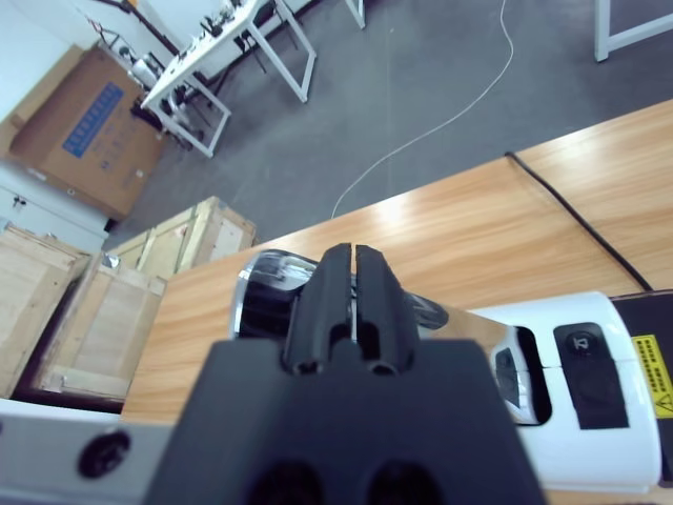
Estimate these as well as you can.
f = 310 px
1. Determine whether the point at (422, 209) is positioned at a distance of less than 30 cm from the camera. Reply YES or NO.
NO
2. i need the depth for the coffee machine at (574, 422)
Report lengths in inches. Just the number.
5.6
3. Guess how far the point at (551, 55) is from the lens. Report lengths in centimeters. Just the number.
146.6
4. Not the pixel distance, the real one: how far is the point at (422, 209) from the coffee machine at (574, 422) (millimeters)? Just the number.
417
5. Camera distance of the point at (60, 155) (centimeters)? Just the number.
330.9
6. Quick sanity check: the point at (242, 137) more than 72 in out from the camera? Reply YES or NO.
YES
